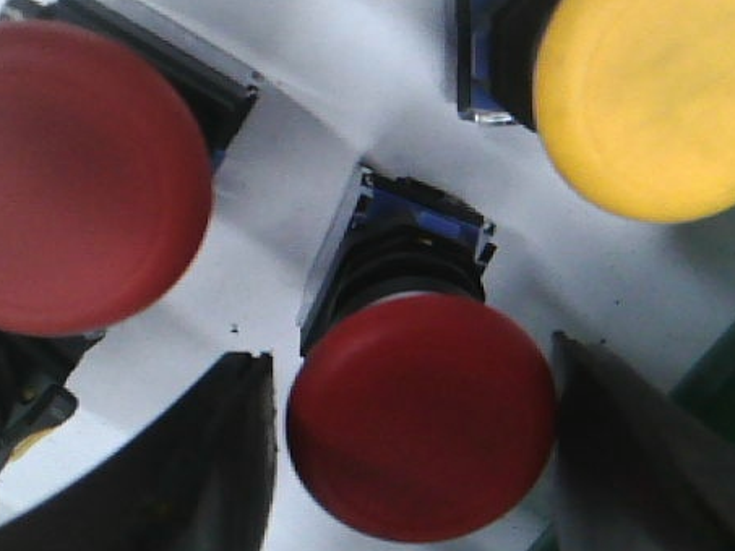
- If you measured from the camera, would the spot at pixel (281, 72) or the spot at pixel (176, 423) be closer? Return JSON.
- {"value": "spot at pixel (176, 423)"}
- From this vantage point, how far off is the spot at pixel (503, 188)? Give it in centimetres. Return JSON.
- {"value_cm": 18.0}
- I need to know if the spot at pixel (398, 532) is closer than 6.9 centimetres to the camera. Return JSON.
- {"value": false}
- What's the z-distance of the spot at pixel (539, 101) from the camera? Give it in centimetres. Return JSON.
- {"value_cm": 10.2}
